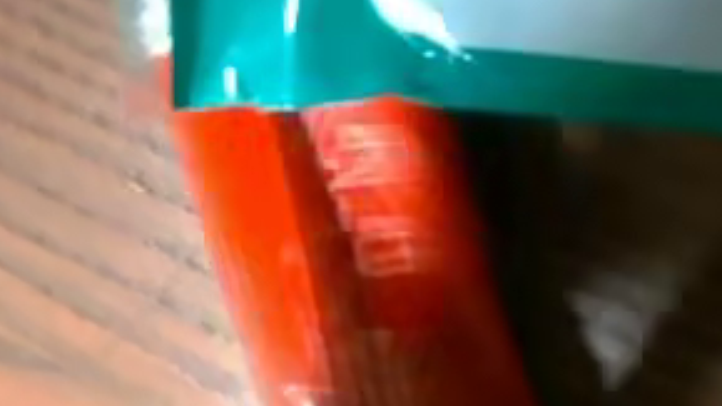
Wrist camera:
Input: Estimate the true distance between pixel (334, 160) and pixel (429, 404).
Output: Approx. 2.5 centimeters.
Input: dist pixel (227, 275) to pixel (581, 354)?
Output: Approx. 3.9 centimeters.
Input: Judging from the image, how far is pixel (11, 53) from pixel (130, 135)?
Output: Approx. 1.8 centimeters.
